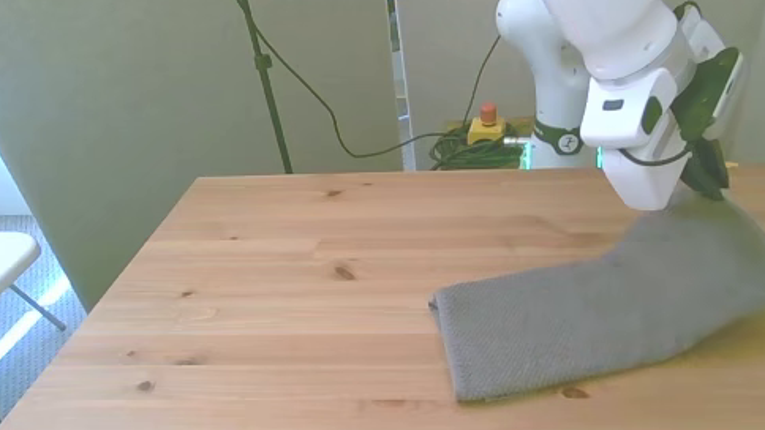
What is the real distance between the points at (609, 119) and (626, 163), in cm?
4.2
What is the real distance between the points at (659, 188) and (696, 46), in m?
0.144
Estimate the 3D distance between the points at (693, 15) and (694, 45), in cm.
4.1
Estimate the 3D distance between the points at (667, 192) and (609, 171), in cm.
6.0
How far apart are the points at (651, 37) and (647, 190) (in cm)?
13.3
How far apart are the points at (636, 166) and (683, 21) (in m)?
0.167
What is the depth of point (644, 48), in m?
0.521
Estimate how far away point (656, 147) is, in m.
0.575
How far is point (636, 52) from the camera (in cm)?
52.3
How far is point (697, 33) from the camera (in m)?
0.600
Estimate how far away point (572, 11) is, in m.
0.501
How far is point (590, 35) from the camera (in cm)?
51.3
